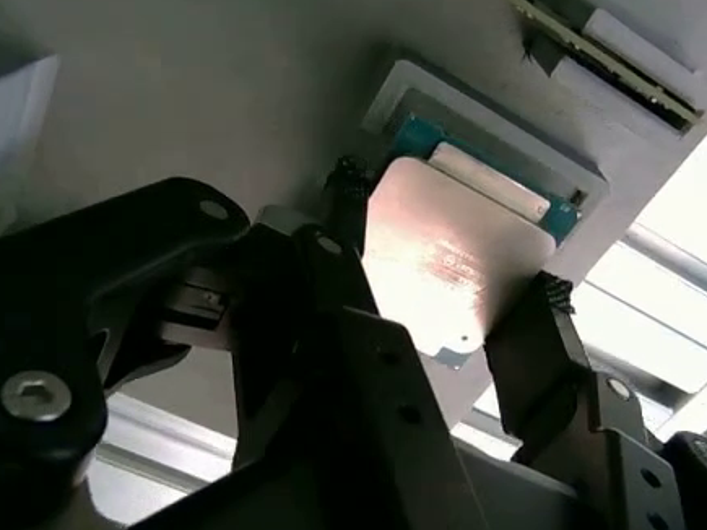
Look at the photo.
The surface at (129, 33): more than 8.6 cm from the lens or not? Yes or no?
Yes.
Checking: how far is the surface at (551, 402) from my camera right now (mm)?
Roughly 123 mm.
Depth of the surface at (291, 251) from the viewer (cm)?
Roughly 11.0 cm.
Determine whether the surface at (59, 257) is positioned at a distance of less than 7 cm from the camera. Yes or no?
No.
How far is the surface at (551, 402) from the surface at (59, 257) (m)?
Roughly 0.090 m.
